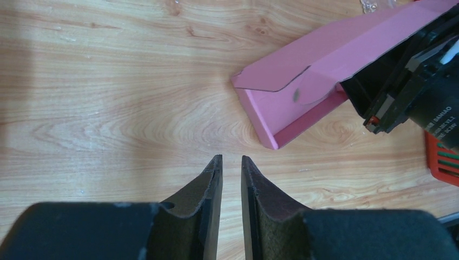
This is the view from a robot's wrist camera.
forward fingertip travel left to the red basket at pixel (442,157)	11.8 centimeters.
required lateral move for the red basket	Right.
